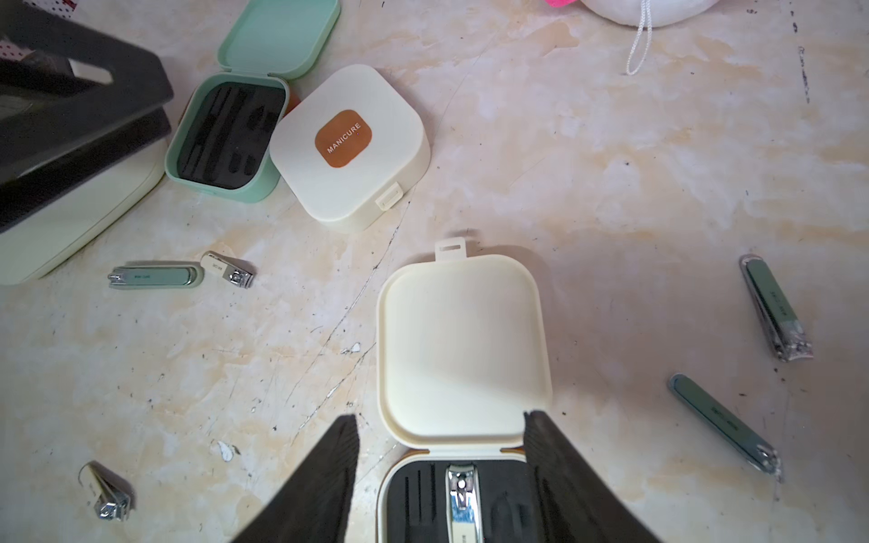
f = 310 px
How much left-right adjustment before the fingers are lined up with the open cream case at (464, 347)? (in centimetres)
1.9 right
How much left-right adjustment before the fingers are lined up with the loose clipper at (776, 307)? (in centimetres)
19.8 right
How much left-right adjustment before the fingers are lined up with the mint case at (278, 35)? (in centimetres)
16.8 left
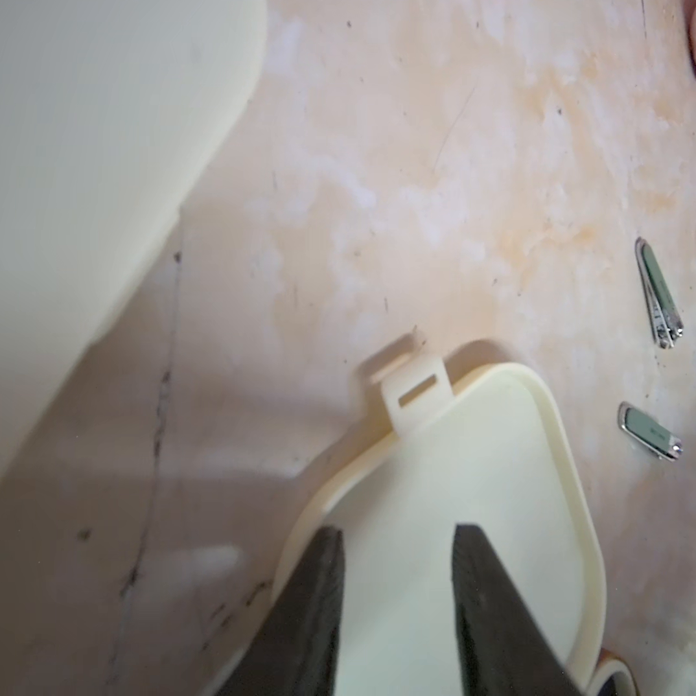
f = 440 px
How much left-right adjustment before the fingers are lined up with the long loose clipper at (659, 292)? (in centimetres)
13.6 right
How much left-right adjustment before the fingers are lined up with the short loose clipper at (649, 433)? (in centimetres)
12.3 right
